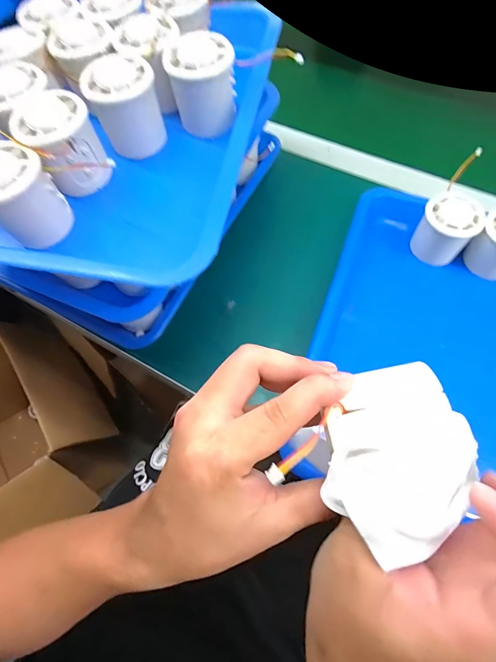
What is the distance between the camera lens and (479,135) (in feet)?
2.841

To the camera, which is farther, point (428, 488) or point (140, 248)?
point (140, 248)

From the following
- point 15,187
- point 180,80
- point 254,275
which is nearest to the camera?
point 15,187

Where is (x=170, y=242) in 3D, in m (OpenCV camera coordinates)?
(-0.078, -0.089, 0.349)

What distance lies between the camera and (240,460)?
156mm

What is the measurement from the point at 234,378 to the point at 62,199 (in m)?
0.218

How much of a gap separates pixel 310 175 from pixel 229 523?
432 mm

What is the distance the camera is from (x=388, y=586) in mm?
149

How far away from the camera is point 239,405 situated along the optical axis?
0.177 meters

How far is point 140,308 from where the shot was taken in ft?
0.978

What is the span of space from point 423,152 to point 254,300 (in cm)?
89.1

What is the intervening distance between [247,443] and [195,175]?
0.281m

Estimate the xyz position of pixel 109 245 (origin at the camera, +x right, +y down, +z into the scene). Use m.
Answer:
(-0.125, -0.077, 0.313)

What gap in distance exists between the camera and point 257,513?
172 millimetres

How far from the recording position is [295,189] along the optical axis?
17.99 inches

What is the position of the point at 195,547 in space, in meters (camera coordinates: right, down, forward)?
(-0.026, 0.105, 0.168)

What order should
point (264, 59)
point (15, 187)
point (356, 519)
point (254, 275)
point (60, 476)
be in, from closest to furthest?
point (356, 519) → point (15, 187) → point (264, 59) → point (254, 275) → point (60, 476)

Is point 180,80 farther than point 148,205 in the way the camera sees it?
No

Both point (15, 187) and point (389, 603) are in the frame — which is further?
point (15, 187)

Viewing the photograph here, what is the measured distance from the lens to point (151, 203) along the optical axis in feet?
1.084

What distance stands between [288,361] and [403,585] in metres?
0.109

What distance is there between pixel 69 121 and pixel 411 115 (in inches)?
40.20

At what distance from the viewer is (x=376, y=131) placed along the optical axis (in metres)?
1.016
